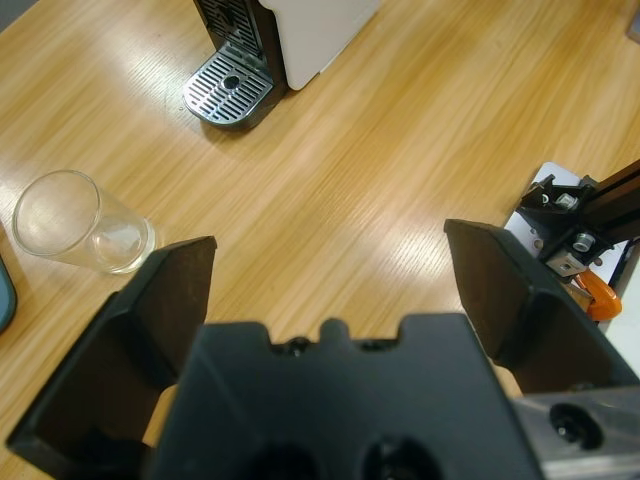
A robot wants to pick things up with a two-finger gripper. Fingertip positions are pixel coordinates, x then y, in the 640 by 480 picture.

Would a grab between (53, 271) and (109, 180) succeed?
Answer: Yes

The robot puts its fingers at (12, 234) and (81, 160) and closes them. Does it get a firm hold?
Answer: No

